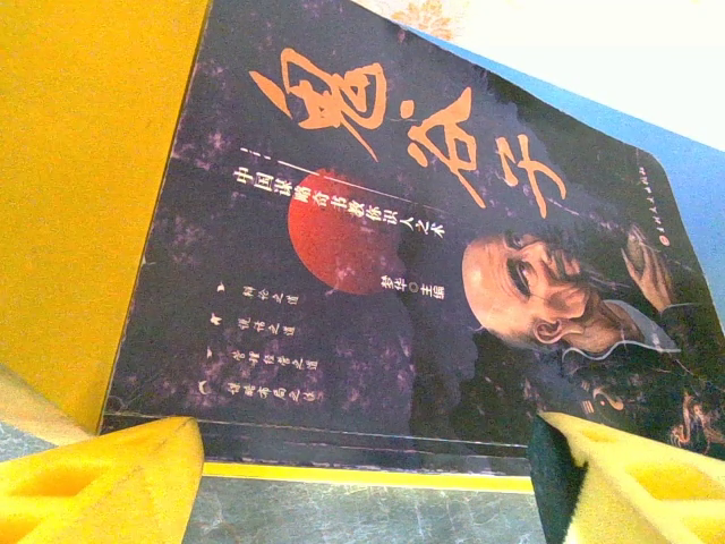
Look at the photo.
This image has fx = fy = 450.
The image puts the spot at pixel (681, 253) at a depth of 0.188 metres.
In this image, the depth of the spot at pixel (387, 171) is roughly 0.144 metres.
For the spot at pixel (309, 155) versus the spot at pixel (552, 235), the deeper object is the spot at pixel (552, 235).
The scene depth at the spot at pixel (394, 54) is 0.156 metres.
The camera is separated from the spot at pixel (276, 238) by 0.121 metres.
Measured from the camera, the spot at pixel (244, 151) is 0.124 metres away.
